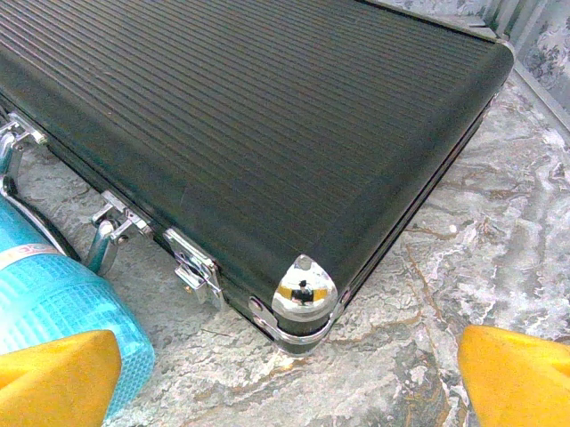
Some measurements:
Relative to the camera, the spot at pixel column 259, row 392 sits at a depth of six inches.
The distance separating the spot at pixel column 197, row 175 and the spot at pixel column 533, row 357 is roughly four inches.
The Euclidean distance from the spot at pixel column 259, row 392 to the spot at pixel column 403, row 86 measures six inches.
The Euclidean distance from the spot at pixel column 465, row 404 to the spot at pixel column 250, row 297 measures four inches.
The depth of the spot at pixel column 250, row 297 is five inches.
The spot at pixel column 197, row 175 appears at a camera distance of five inches.
